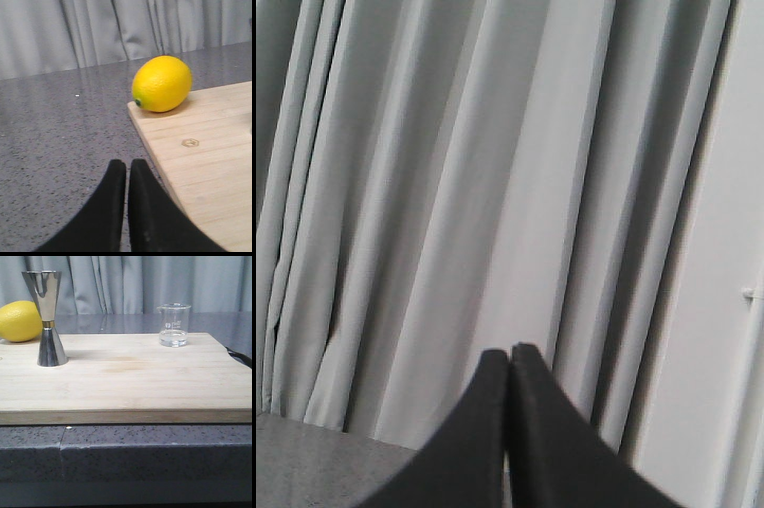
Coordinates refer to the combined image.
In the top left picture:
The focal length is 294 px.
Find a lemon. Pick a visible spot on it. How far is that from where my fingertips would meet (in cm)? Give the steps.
Where the fingertips would meet: pixel (127, 180), depth ≈ 11.6 cm
Lemon: pixel (161, 83), depth ≈ 34.1 cm
Ahead = object depth - fingertip depth = 34.1 - 11.6 = 22.5 cm
Right of the fingertips ≈ 3.9 cm
Down from the fingertips ≈ -4.8 cm
Straight-line distance = √(ahead² + right² + down²) = √(22.5² + 3.9² + (-4.8)²) = 23.3 cm
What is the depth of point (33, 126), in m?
0.43
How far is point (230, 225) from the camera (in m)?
0.20
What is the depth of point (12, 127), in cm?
43.3
